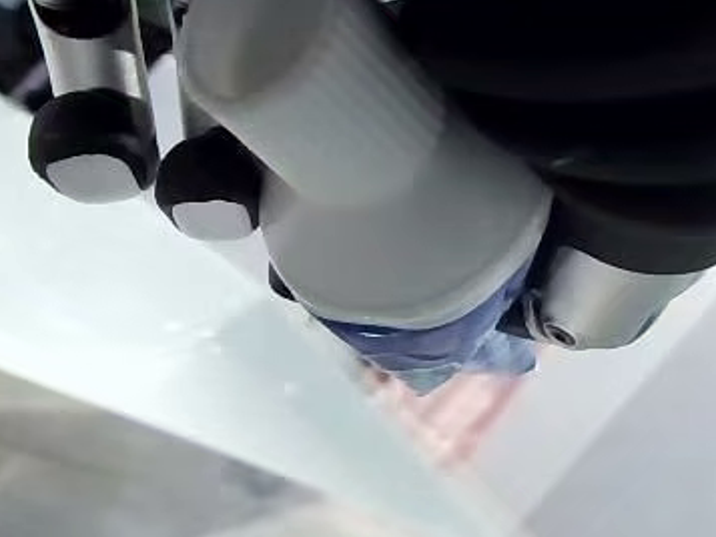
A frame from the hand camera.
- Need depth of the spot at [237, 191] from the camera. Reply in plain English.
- About 3.7 inches.
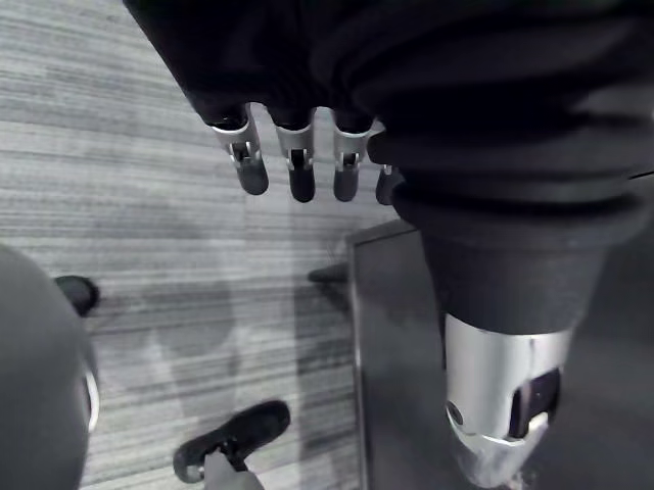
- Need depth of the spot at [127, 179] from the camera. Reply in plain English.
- About 20.6 inches.
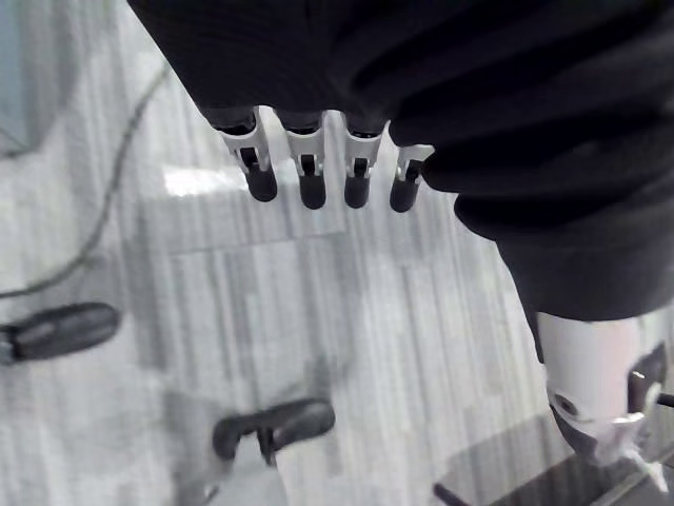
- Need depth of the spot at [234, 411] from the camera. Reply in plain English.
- About 22.7 inches.
